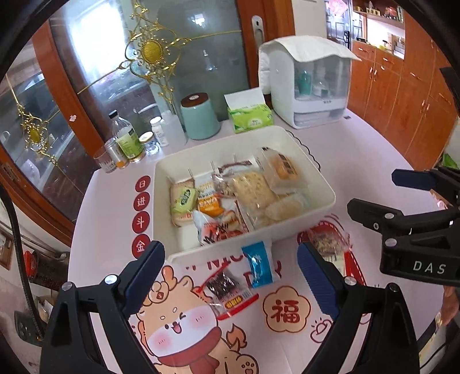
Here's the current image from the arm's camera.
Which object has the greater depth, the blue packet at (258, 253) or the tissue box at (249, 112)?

The tissue box

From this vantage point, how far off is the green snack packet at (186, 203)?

36.6 cm

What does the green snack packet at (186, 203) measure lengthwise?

5.9 cm

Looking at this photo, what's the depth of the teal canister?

50.8 cm

